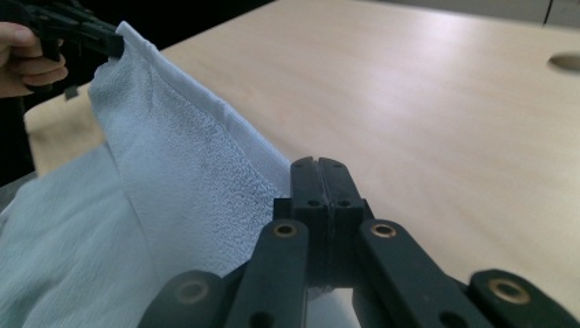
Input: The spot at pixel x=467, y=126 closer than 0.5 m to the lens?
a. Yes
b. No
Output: a.
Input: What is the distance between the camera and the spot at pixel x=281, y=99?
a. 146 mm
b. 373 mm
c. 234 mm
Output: b.
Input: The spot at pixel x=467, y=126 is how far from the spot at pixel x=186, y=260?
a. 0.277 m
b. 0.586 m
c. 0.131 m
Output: a.
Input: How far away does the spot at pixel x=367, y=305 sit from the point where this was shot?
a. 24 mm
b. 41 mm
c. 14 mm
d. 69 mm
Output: d.
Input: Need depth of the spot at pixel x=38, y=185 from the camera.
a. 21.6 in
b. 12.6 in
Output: b.
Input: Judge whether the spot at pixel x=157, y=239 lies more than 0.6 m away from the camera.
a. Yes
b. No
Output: b.
